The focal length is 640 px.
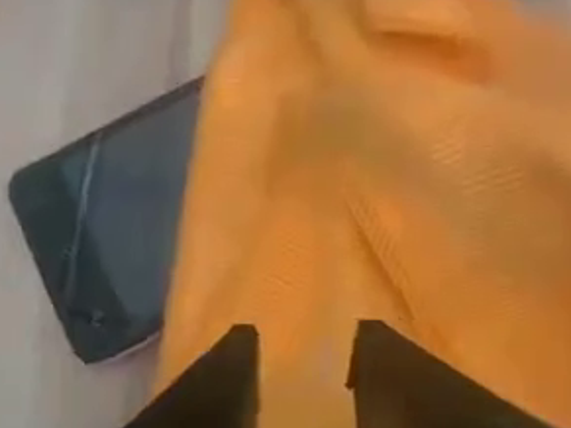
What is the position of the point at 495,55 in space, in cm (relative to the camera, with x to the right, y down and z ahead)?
(6.4, -4.9, 20.3)

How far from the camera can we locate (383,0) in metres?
0.194

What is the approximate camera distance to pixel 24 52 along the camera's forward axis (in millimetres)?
231

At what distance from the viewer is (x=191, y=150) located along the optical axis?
0.217 meters

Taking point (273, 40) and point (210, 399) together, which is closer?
point (210, 399)

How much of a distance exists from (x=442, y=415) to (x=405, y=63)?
0.143 m

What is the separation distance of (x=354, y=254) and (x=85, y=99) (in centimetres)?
11.2

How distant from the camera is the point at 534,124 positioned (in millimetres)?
187

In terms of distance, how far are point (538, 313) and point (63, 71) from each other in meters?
0.178

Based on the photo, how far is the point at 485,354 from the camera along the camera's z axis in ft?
0.606

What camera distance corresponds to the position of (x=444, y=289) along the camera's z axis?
0.186 meters

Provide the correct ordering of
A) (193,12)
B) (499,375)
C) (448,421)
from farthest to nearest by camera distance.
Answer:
(193,12) > (499,375) > (448,421)

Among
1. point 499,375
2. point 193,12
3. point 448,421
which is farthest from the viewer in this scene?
point 193,12

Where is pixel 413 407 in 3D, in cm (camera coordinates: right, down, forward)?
(1.6, 2.4, 7.9)

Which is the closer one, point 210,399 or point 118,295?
point 210,399

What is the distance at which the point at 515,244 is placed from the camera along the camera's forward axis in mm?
184

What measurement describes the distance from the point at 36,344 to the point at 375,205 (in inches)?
4.74

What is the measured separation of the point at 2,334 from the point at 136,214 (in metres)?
0.061

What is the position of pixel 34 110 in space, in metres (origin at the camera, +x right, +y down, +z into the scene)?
(-0.091, -0.037, 0.226)

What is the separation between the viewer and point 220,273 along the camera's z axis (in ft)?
0.629

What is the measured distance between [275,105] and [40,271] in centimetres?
9.6

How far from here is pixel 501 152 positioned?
0.184 m
